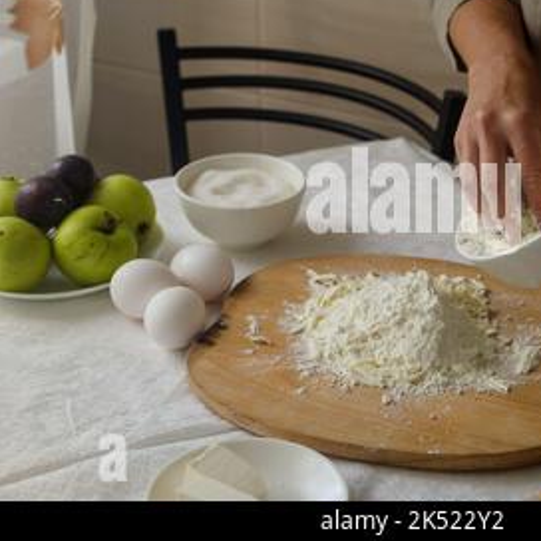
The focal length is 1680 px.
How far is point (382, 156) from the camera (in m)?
1.650
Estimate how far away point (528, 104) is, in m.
1.273
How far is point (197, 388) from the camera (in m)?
1.216
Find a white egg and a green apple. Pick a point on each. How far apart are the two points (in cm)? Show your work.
White egg: pixel (140, 285), depth ≈ 130.0 cm
Green apple: pixel (92, 245), depth ≈ 133.6 cm
Difference in the image plane ≈ 5.3 cm
Depth difference = 133.6 − 130.0 = 3.6 cm
Total distance = √(difference in the image plane² + depth difference²) = √(5.3² + 3.6²) = 6.4 cm
